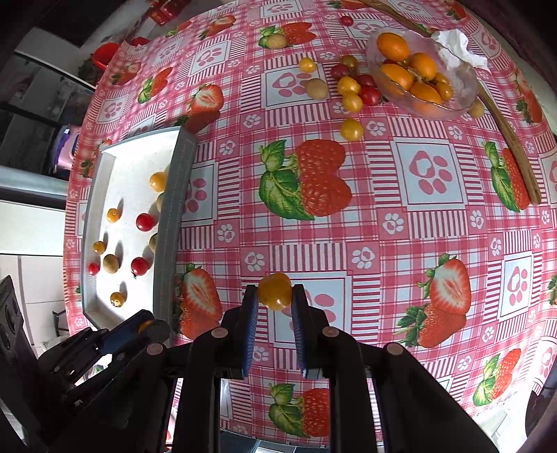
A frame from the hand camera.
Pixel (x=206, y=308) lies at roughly 21 cm from the camera.
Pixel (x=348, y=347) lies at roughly 7 cm from the camera.
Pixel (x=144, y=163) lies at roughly 25 cm from the camera.
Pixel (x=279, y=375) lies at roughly 19 cm from the camera.
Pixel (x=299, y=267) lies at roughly 19 cm from the camera.
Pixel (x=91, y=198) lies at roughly 26 cm from the camera.
